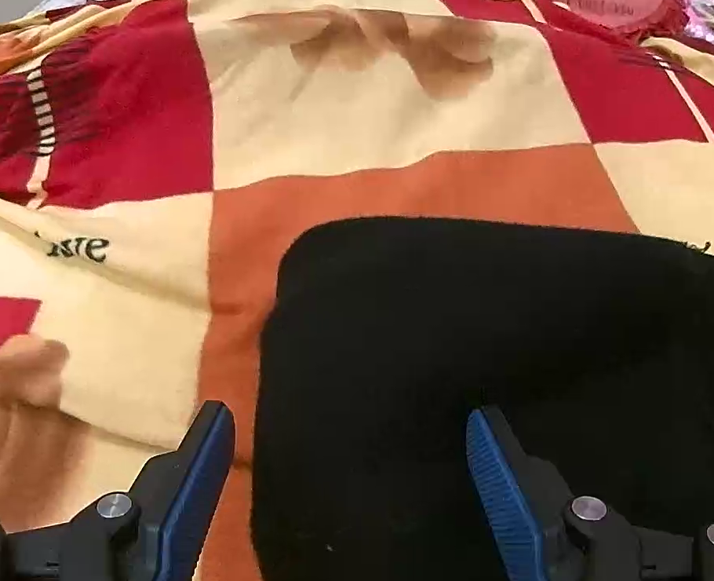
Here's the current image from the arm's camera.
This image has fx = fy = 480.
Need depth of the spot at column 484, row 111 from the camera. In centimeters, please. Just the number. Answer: 29.7
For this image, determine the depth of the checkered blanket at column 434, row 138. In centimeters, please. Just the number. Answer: 28.7
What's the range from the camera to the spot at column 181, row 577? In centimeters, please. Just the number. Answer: 7.0
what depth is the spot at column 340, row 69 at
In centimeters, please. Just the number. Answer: 29.5
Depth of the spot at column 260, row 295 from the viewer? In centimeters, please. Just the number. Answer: 20.9
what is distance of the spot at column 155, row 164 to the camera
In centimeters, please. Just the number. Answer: 27.4
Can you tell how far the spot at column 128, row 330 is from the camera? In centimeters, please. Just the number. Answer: 19.7
